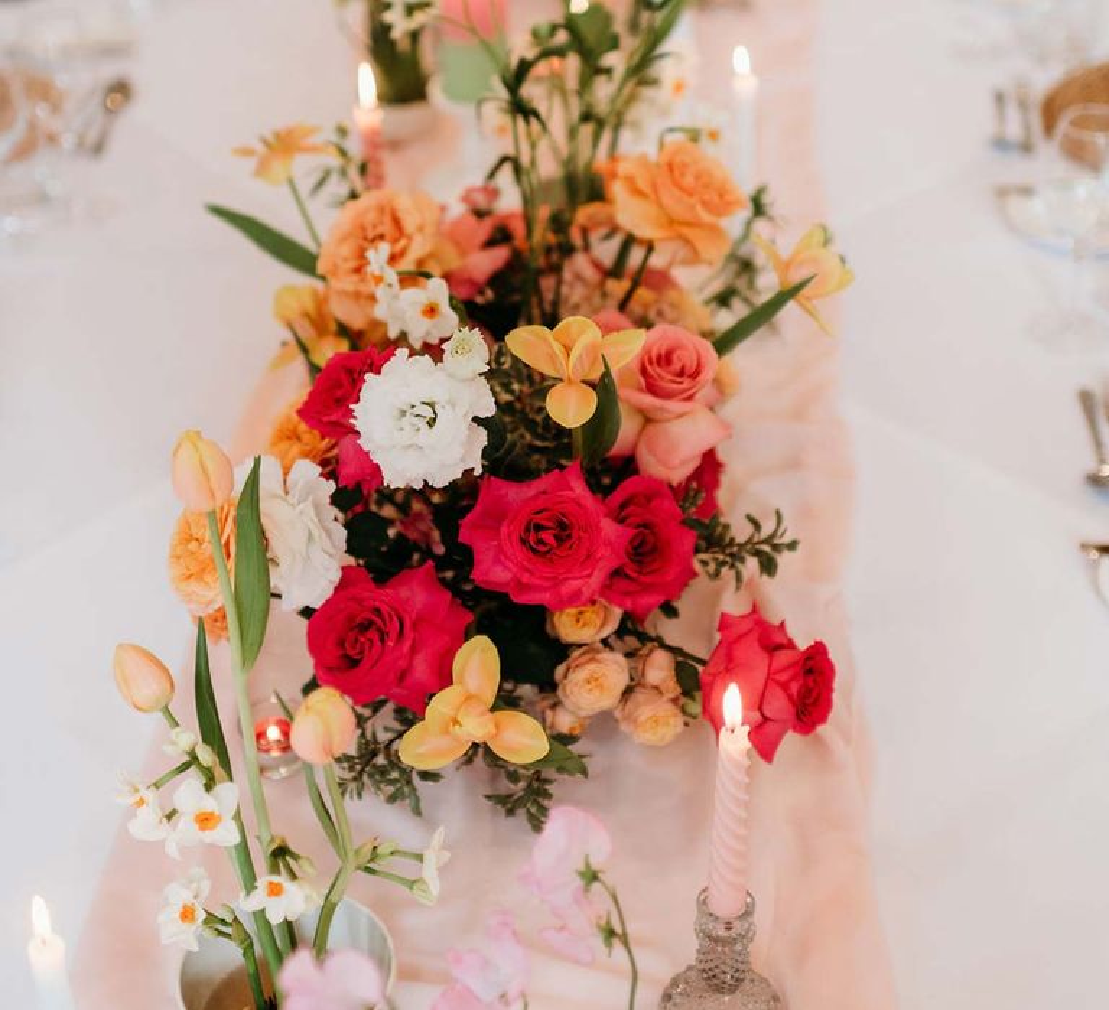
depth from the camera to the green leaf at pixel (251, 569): 1.007 meters
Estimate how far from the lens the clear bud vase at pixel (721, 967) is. 1.090 meters
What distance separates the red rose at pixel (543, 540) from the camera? 1.119 meters
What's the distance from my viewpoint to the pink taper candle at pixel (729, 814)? 1.030 meters
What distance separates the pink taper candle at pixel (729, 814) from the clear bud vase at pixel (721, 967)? 0.111 meters
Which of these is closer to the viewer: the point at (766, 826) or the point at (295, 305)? the point at (766, 826)
